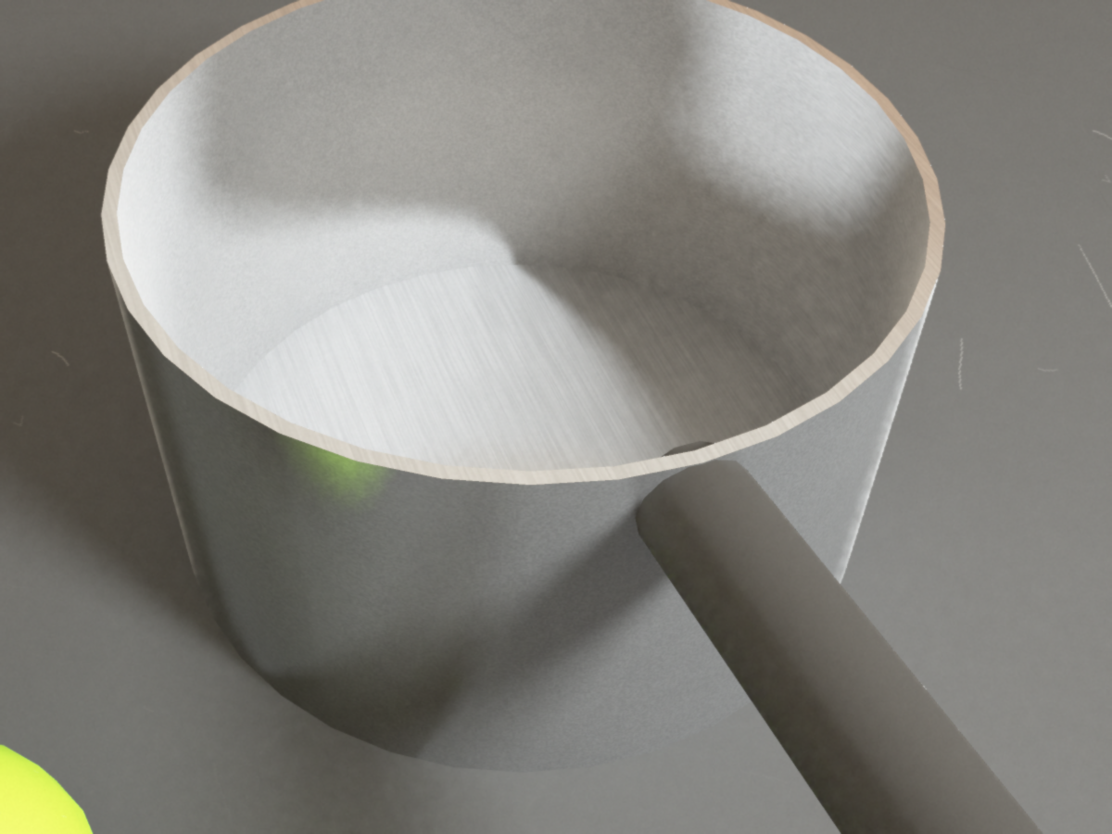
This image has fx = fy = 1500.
Question: Please report the distance between the lens and point x=1011, y=533.
Answer: 36.9 centimetres.

Question: How much distance lies between the pot seen at x=544, y=328 and point x=173, y=118, point to point?
Answer: 12.2 centimetres.

Question: Work out how far point x=1011, y=533 is from point x=659, y=577.
Answer: 13.3 centimetres.

